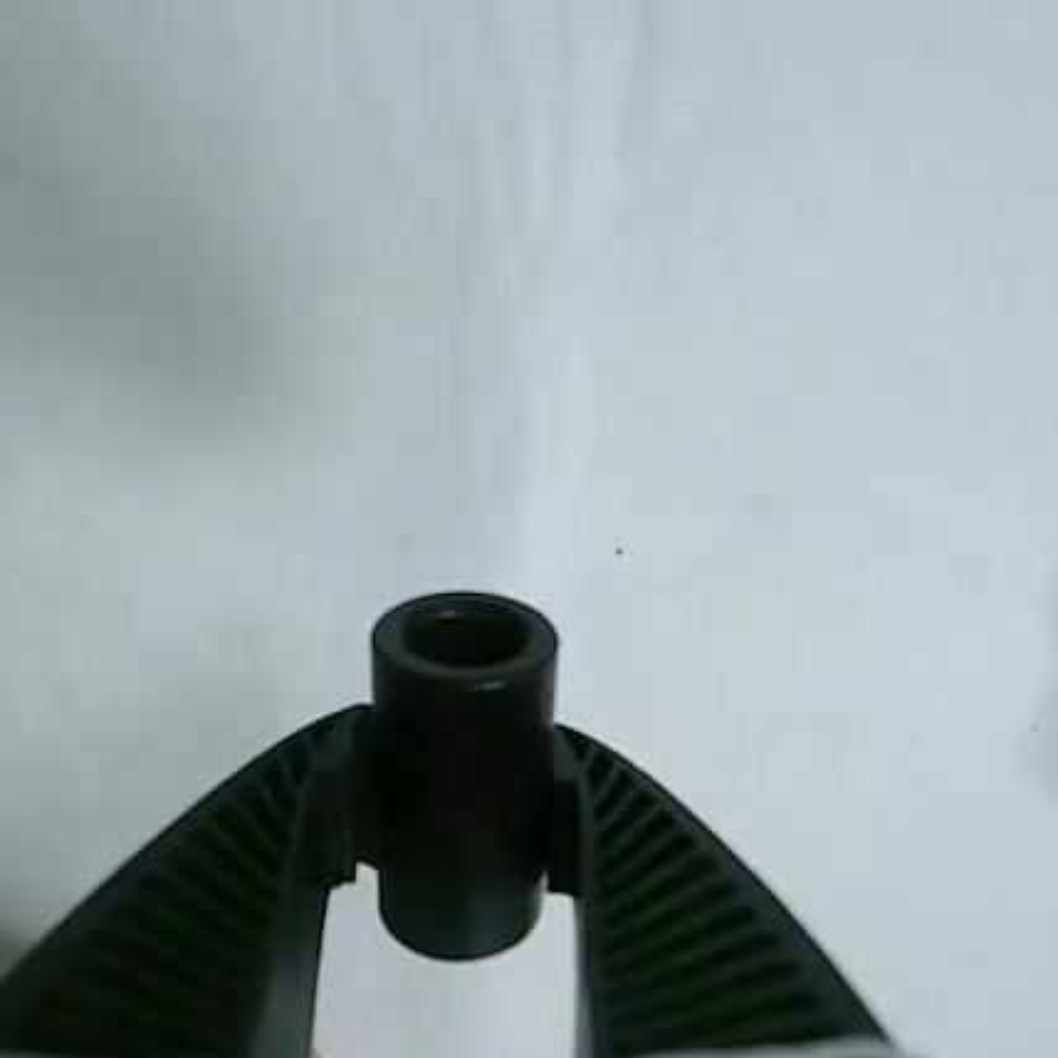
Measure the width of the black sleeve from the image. 22 mm
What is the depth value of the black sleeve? 124 mm
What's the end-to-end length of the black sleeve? 45 mm
